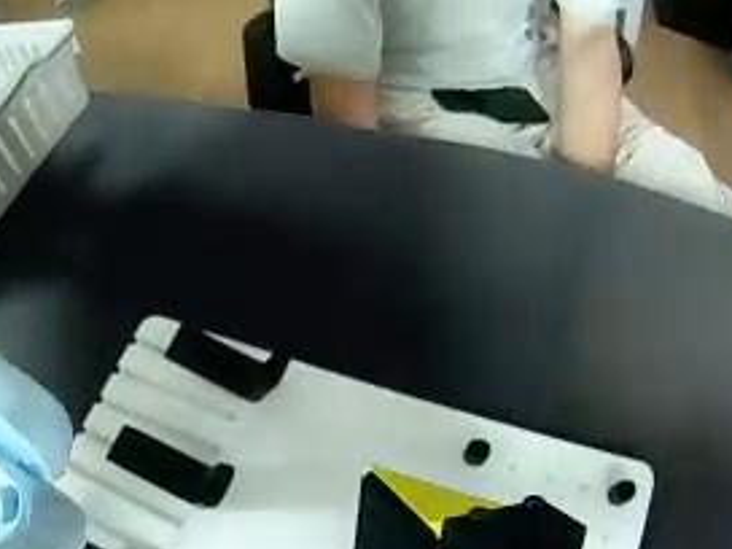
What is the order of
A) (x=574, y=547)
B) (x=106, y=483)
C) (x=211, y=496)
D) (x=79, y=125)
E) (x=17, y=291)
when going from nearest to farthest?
(x=574, y=547), (x=211, y=496), (x=106, y=483), (x=17, y=291), (x=79, y=125)

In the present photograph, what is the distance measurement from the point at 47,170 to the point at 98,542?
0.30 meters

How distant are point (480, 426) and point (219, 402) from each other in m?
0.13

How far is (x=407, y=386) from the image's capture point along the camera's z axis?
0.29 metres

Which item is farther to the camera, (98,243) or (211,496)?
(98,243)

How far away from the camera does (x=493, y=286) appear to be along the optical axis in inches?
12.71

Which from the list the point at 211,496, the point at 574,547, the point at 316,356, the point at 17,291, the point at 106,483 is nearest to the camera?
the point at 574,547

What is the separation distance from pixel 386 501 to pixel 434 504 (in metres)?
0.01

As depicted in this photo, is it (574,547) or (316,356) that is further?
(316,356)

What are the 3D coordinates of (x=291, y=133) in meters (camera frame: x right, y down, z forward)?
(-0.050, -0.101, 0.401)

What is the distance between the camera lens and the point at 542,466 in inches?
10.21

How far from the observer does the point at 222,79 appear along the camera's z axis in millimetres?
1599

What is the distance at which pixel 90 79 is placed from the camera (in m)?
1.67

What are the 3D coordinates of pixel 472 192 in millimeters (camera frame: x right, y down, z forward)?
(70, -51, 361)

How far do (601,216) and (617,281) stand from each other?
47 millimetres

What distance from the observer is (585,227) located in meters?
0.34

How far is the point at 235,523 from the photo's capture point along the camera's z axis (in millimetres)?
248

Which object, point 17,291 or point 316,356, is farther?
point 17,291

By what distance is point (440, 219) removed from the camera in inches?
13.78

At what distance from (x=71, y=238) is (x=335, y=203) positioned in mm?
185

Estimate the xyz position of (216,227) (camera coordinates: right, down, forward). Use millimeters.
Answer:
(-95, -30, 356)

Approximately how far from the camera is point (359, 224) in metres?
0.35

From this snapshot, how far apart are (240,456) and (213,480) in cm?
3.5
